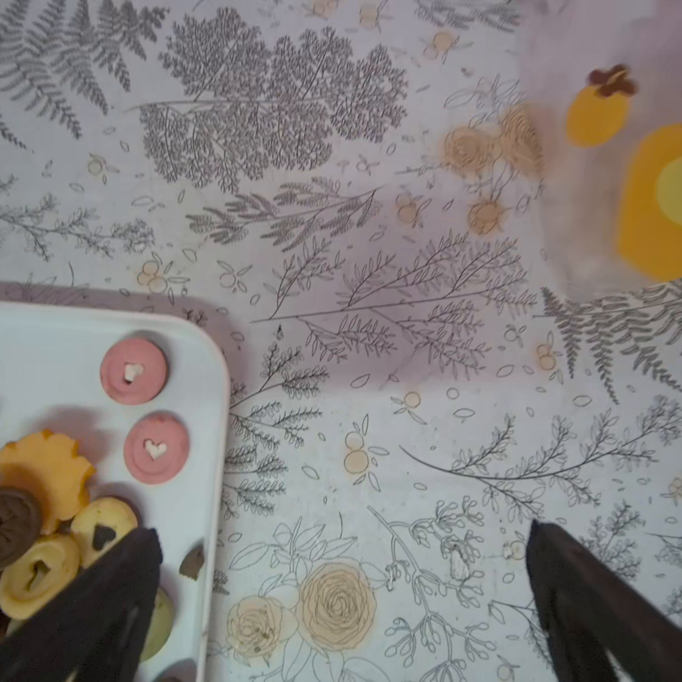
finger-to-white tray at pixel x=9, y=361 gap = 20.0 centimeters
